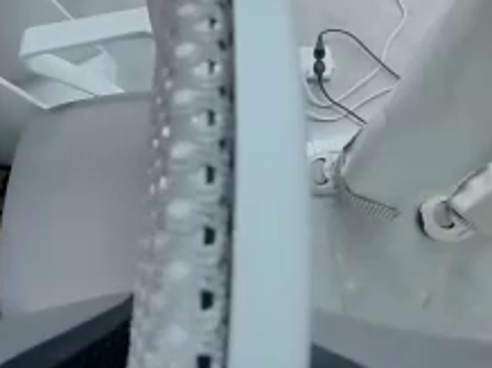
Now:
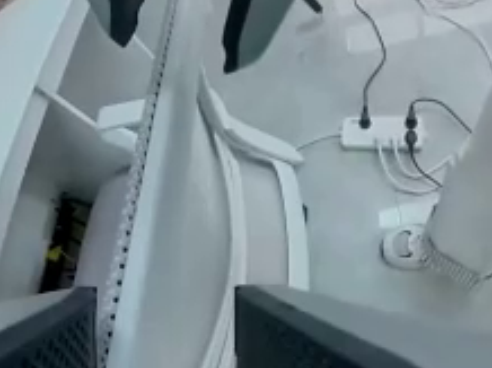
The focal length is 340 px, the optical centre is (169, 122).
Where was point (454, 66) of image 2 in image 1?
[360, 0]
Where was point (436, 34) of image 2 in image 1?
out of view
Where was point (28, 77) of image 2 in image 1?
out of view
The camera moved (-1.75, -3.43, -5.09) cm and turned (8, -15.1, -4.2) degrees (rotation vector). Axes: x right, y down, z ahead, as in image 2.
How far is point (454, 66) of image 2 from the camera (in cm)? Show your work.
In image 1: (360, 0)
Lens distortion: too large to triangulate
Depth: about 82.7 cm
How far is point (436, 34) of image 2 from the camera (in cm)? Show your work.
In image 1: out of view, so can't triangulate
Depth: about 90.0 cm
